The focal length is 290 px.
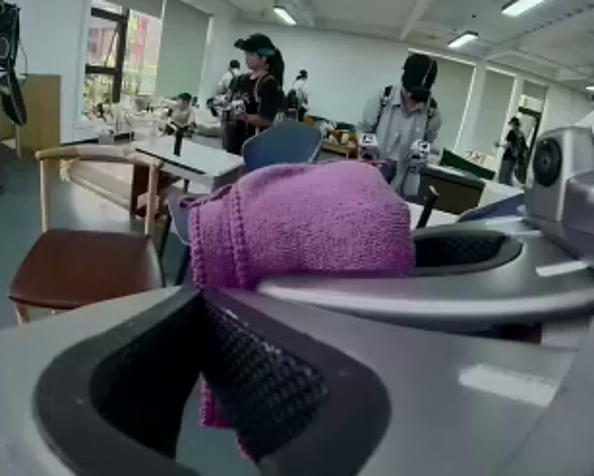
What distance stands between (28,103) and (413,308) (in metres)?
3.513

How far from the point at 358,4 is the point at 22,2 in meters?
4.826

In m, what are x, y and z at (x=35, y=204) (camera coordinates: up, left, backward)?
(0.109, 1.593, -1.356)

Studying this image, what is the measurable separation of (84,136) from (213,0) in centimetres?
354.3

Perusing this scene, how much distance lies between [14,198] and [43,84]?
69.03 inches

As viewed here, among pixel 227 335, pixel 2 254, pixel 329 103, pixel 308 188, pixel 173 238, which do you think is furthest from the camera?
pixel 329 103

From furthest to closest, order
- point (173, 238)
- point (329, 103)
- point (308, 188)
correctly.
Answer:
point (329, 103) → point (173, 238) → point (308, 188)

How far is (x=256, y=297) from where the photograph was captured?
11.1 centimetres

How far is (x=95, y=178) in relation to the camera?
2089 mm

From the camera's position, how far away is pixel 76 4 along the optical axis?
75.00 inches

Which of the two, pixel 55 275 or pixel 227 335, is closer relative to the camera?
pixel 227 335

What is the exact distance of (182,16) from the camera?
3838mm

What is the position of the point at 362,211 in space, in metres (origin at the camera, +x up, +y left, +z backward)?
(0.009, -0.025, -0.115)

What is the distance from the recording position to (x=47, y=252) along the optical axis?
2.052 ft

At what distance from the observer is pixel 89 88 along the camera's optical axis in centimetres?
284.2

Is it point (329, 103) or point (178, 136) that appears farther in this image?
point (329, 103)

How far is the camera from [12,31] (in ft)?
2.950

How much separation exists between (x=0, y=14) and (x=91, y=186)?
4.720ft

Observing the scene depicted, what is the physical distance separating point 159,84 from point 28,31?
2602 mm

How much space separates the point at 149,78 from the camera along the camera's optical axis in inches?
152.42

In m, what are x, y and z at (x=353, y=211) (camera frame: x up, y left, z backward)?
(0.009, -0.021, -0.115)

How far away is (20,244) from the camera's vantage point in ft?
3.444

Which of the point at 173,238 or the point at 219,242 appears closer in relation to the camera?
the point at 219,242
